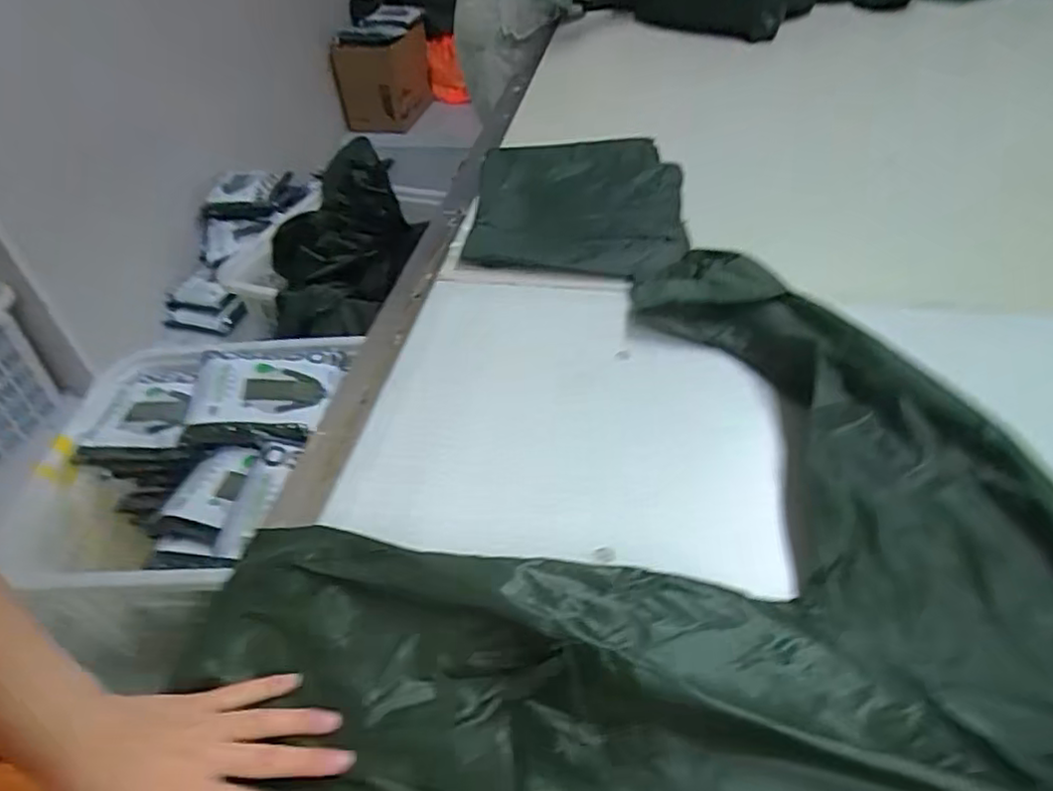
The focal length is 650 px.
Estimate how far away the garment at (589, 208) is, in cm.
90.9
